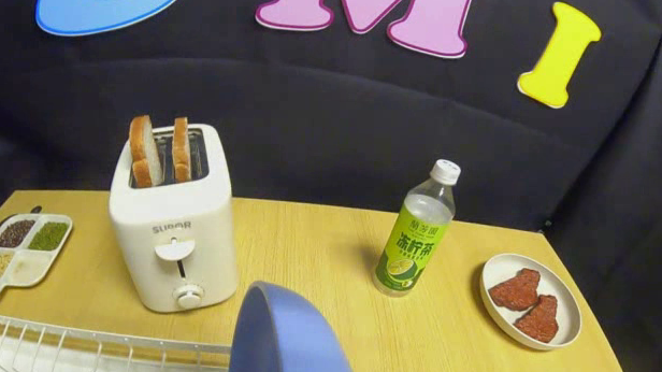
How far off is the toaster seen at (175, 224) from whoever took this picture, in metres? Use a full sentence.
From the viewpoint of this photo, the toaster seen at (175, 224) is 0.285 m away.
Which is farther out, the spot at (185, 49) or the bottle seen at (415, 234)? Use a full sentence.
Checking the spot at (185, 49) against the bottle seen at (415, 234), the farther from the camera turns out to be the spot at (185, 49).
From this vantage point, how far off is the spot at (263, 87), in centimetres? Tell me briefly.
The spot at (263, 87) sits 54.5 cm from the camera.
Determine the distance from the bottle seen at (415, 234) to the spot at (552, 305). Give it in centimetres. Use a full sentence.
The distance of the bottle seen at (415, 234) from the spot at (552, 305) is about 30.0 cm.
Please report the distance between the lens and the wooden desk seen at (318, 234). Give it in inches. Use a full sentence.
The depth of the wooden desk seen at (318, 234) is 20.6 in.
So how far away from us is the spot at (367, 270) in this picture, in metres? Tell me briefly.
The spot at (367, 270) sits 0.473 m from the camera.
